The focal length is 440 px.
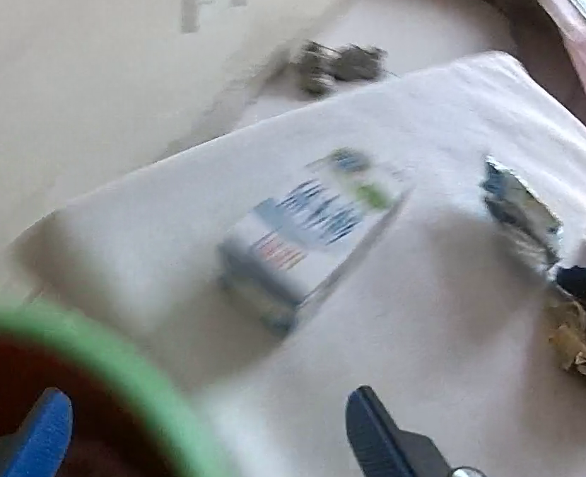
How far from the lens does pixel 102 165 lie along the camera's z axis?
0.619m

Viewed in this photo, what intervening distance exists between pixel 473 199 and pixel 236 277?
19.8cm

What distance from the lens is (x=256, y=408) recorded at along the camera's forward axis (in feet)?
0.639

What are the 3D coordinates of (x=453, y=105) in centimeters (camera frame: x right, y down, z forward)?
(15.7, -12.7, 38.6)

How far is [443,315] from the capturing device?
0.804ft

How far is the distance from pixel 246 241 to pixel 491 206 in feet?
0.594

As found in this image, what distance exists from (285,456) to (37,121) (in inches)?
18.58

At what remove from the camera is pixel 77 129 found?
52.9 centimetres

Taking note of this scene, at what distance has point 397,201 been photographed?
0.243 m

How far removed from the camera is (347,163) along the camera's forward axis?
0.247 metres

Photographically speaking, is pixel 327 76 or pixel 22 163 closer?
pixel 22 163

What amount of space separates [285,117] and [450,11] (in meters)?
1.981

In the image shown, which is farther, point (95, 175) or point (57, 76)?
point (95, 175)

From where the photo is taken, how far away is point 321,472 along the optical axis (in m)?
0.182

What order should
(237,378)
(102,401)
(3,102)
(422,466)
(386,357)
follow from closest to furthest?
(422,466)
(102,401)
(237,378)
(386,357)
(3,102)

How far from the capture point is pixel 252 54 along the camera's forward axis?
37.79 inches

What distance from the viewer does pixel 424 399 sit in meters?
0.212

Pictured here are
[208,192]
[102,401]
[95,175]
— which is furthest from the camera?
[95,175]

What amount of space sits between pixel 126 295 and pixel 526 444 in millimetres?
243

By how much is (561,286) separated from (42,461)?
316 millimetres

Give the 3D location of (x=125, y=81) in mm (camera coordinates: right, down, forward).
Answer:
(-238, -239, 583)

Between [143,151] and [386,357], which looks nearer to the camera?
[386,357]

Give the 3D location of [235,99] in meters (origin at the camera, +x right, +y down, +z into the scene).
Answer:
(-0.127, -0.329, 0.985)
